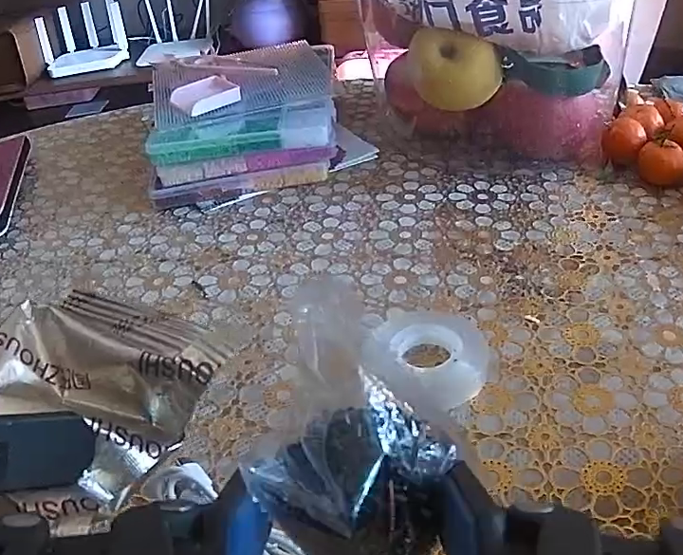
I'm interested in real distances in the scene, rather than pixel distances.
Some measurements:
The segment joining the spot at pixel x=266, y=314 and the spot at pixel x=35, y=542 has a length of 30.7 centimeters.
The camera is separated from the spot at pixel x=77, y=405 by 17.6 centimeters.
The camera's distance to the spot at pixel x=266, y=314 is greater than its distance to the spot at pixel x=35, y=542 by 30.7 centimeters.
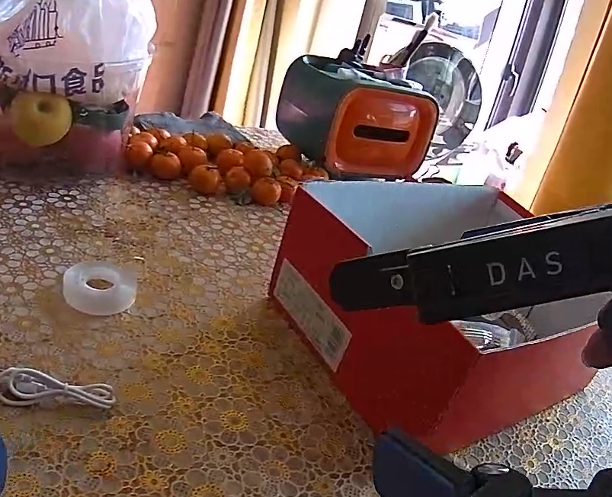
The segment joining the spot at pixel x=43, y=434 and the spot at pixel x=565, y=158 has a length of 90.4 centimeters.
The camera is separated from the spot at pixel x=541, y=262 by 14.7 centimeters.
The camera's distance to the spot at pixel x=501, y=61 is greater than its distance to the spot at pixel x=569, y=346 by 216.7 centimeters.
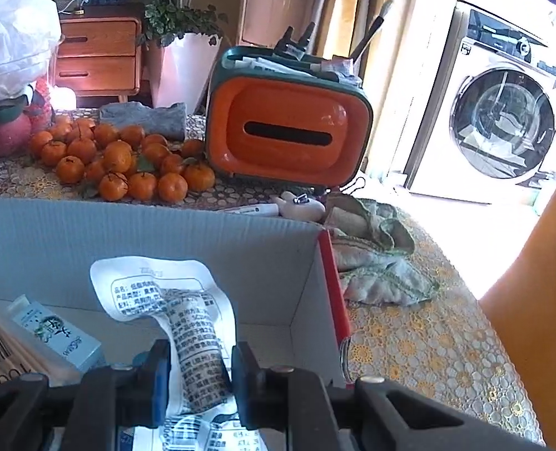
The segment joining the spot at pixel x=80, y=63 and the spot at pixel x=196, y=202 has a length of 130.7 centimeters.
The camera is separated from the spot at pixel x=64, y=28 by 130.3 centimeters.
The camera's distance to the spot at pixel x=196, y=202 is greater than its distance to the spot at pixel x=25, y=368 by 33.0 centimeters.
